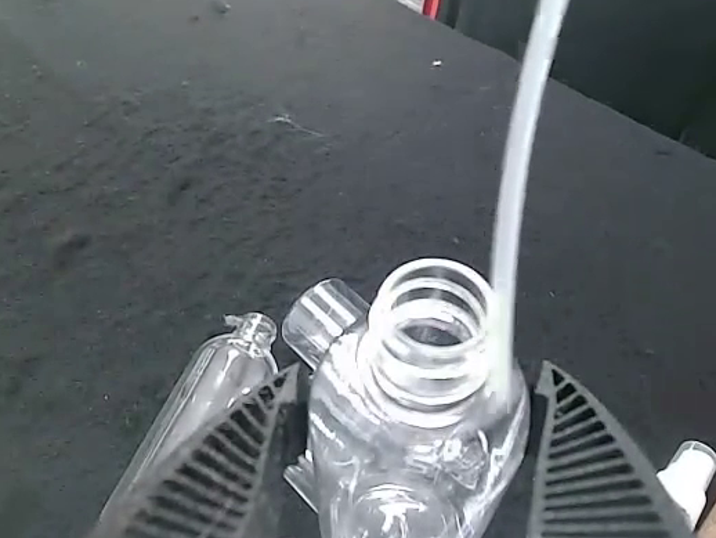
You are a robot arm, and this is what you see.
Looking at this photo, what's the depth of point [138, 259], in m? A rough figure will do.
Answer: 0.35 meters.
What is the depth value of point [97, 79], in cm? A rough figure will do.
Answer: 45 centimeters.
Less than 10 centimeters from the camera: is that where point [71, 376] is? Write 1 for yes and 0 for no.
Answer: 0
